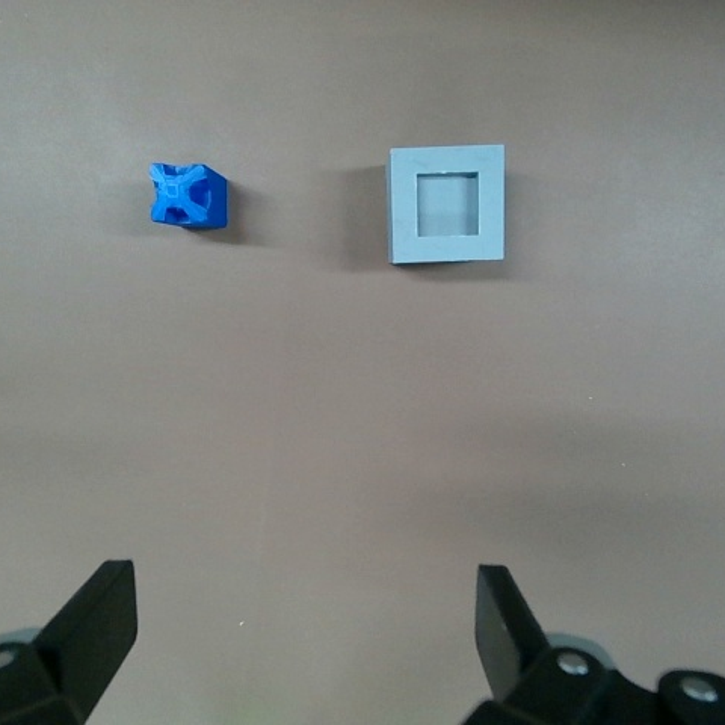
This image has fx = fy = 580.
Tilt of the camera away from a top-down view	10 deg
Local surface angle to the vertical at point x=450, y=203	86 deg
